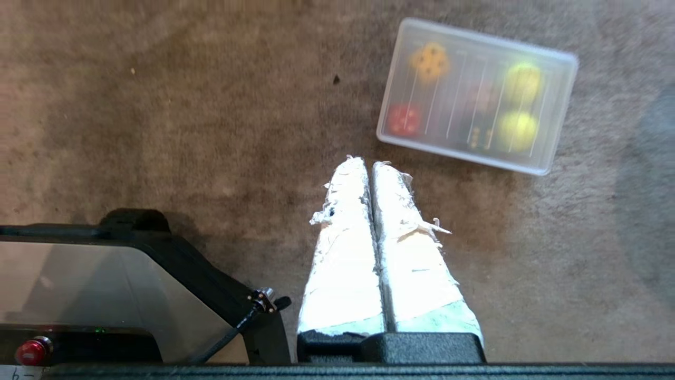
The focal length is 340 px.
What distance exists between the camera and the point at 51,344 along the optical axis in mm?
376

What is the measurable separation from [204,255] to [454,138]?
1.574 ft

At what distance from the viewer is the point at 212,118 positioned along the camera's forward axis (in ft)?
1.951

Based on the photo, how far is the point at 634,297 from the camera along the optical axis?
2.039ft

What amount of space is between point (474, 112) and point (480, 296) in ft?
1.094

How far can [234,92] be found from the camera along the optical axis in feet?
1.936

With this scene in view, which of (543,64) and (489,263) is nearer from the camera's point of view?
(543,64)

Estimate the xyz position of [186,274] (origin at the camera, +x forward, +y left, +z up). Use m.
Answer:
(0.378, 0.170, -0.092)

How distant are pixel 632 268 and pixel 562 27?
45.2 centimetres

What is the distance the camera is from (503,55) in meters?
0.511

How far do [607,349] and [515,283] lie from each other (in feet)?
0.736

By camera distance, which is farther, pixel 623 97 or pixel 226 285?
pixel 623 97

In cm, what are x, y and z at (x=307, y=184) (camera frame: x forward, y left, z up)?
(60.3, 5.5, 1.4)

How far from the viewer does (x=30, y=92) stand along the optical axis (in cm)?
59.6

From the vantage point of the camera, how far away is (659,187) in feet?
1.962

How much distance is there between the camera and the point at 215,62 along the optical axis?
0.586 metres

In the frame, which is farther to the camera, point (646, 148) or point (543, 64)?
point (646, 148)

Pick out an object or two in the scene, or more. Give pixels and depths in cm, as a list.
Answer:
- red die [405, 119]: 53.2 cm
- yellow die [429, 60]: 51.9 cm
